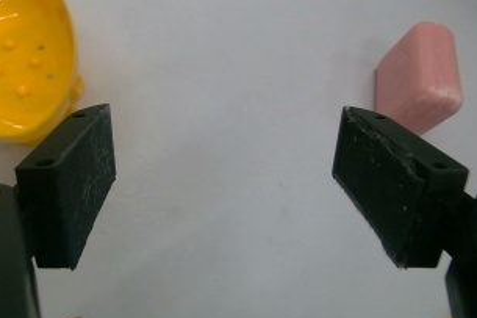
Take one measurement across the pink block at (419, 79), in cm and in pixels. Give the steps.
Real size: about 6.2 cm
Opposite edges: (374, 79), (460, 79)
Size in pixels = 460 - 374 = 86 px
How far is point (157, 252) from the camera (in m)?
0.180
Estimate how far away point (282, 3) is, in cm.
30.5
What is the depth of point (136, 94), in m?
0.228
